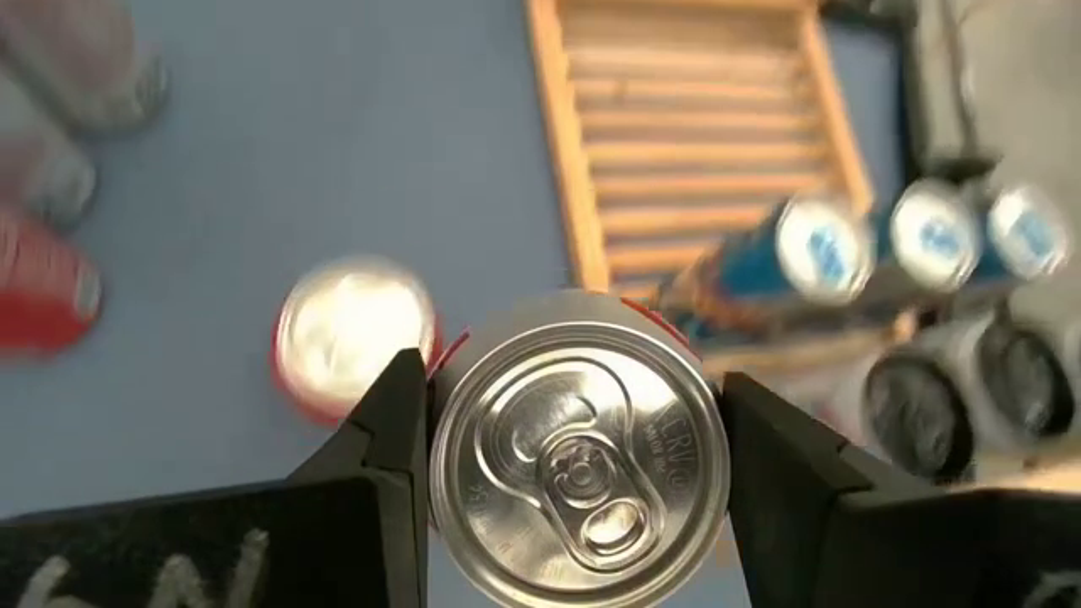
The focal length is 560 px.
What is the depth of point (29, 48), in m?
0.24
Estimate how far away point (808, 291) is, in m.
0.24
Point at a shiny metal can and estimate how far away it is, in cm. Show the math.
Pixel: (358, 313)
Endpoints: (278, 376), (421, 284)
Size in pixels = √((421 − 278)² + (376 − 284)²) = 170 px
Physical size ≈ 5.9 cm
Depth = focal length × physical size ÷ size in pixels = 560 × 5.9 ÷ 170 = 19.4 cm
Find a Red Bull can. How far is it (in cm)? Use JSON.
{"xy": [46, 171], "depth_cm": 26.2}
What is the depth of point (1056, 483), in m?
0.21
